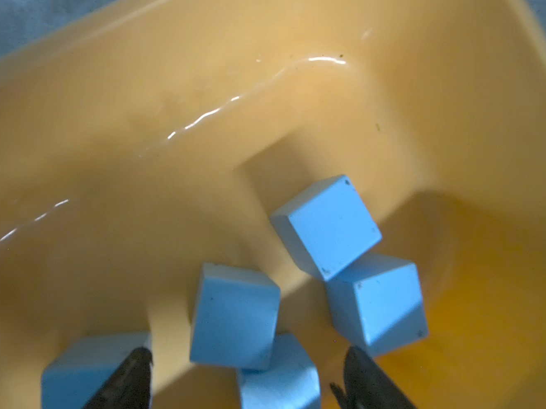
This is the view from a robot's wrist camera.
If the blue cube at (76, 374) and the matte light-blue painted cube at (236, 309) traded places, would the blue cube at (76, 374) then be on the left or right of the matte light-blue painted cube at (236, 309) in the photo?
Right.

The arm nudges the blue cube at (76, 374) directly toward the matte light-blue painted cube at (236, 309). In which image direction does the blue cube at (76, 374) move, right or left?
Right.

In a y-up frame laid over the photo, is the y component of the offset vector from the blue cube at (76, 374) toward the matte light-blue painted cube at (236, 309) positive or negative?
Positive.

